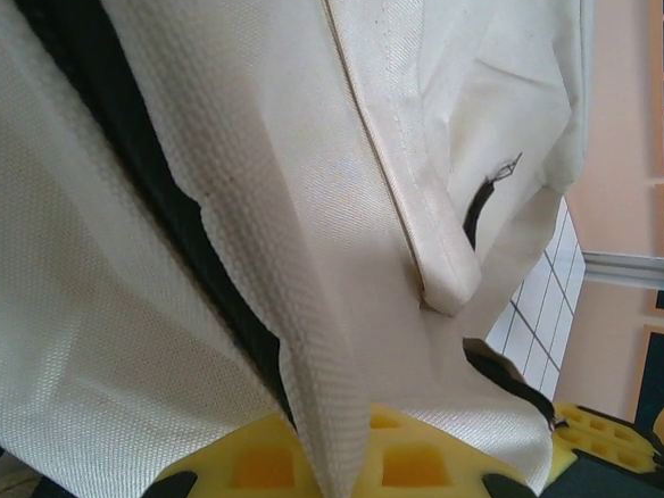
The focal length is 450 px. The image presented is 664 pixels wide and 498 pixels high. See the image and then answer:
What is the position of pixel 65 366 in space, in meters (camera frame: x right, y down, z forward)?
(-0.064, 0.028, 0.106)

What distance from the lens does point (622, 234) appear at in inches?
28.67

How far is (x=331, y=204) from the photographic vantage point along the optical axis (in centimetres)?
17.2

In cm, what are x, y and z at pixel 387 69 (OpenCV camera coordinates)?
(2.3, -7.3, 18.5)

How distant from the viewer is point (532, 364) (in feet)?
1.998

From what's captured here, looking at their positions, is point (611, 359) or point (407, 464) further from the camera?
point (611, 359)

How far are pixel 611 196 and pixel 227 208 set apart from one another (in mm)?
725

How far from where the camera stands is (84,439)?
0.109m

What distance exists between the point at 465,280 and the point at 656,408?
2.193 ft

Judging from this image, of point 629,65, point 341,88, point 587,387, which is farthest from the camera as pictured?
point 587,387

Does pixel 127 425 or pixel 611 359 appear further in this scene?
pixel 611 359

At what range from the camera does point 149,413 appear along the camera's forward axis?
0.379ft

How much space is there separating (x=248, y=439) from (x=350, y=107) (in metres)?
0.137

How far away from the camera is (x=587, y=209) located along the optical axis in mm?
694

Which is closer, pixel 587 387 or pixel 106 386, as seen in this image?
pixel 106 386

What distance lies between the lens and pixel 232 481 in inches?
2.50

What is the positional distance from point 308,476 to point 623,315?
34.78 inches

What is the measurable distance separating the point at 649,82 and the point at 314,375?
21.73 inches

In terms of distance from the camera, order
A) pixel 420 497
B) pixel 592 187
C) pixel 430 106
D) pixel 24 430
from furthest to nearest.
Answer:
pixel 592 187
pixel 430 106
pixel 24 430
pixel 420 497

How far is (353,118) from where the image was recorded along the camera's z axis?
17.8cm

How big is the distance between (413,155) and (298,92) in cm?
7.3

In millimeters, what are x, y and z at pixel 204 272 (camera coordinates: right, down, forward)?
(-18, 3, 62)

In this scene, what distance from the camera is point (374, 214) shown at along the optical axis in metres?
0.194
